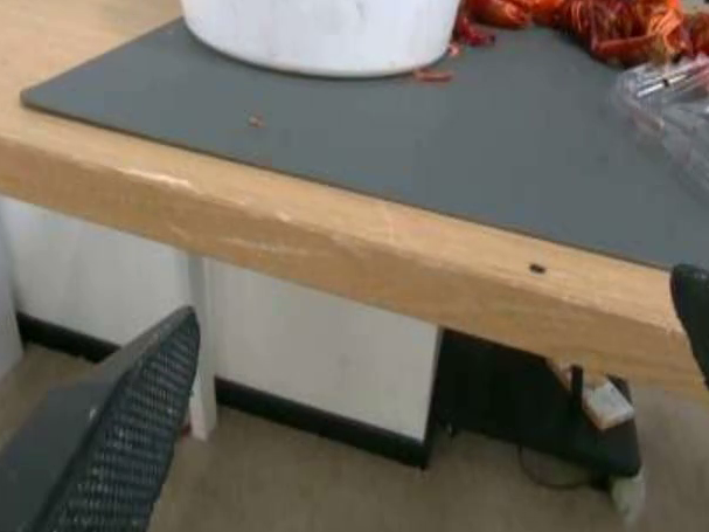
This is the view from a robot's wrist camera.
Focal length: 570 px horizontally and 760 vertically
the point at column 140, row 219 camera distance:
24.0cm
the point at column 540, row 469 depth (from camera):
116.3cm
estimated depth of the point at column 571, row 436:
112.0cm
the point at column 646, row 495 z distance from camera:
113.2cm
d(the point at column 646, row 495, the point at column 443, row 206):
111.7cm
